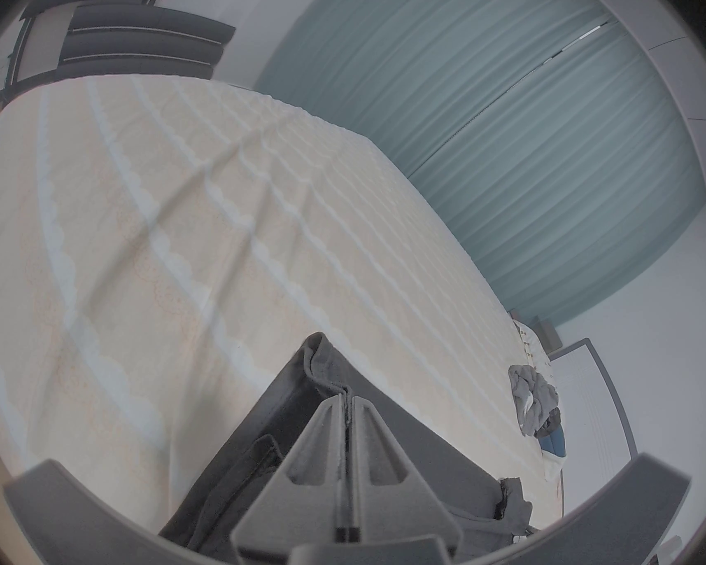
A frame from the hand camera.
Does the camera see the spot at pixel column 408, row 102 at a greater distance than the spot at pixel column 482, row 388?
yes
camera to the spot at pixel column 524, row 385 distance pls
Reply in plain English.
Its depth is about 506 millimeters.
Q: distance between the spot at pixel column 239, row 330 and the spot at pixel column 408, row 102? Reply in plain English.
Around 1705 millimeters.
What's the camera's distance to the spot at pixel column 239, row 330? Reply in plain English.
The spot at pixel column 239, row 330 sits about 136 millimeters away.
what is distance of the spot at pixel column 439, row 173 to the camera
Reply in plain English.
Maybe 1332 millimeters.
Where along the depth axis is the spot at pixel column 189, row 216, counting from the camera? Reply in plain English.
Approximately 150 millimeters.
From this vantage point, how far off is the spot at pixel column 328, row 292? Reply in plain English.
Around 219 millimeters.
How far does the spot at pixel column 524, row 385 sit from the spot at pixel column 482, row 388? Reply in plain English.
The distance is about 321 millimeters.
